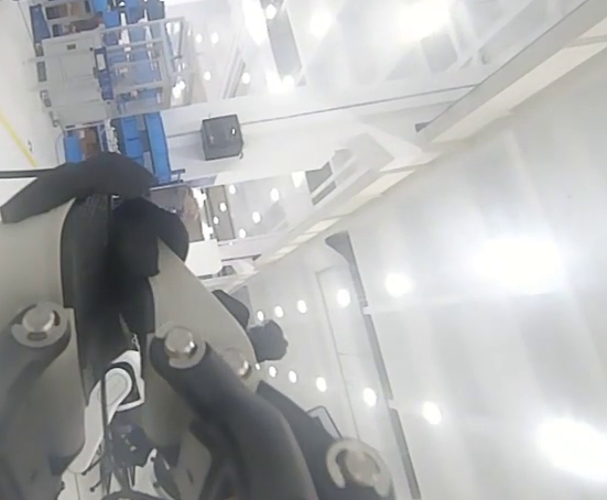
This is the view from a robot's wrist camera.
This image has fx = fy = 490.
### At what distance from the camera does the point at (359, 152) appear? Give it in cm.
The depth is 672.4 centimeters.

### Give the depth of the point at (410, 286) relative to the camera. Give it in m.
About 6.718 meters.

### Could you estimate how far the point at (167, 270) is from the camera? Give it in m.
The depth is 0.110 meters.

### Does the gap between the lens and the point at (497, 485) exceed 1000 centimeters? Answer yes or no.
No.

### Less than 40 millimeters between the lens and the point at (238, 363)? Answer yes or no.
No.

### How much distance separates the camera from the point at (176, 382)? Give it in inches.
Approximately 3.4 inches.

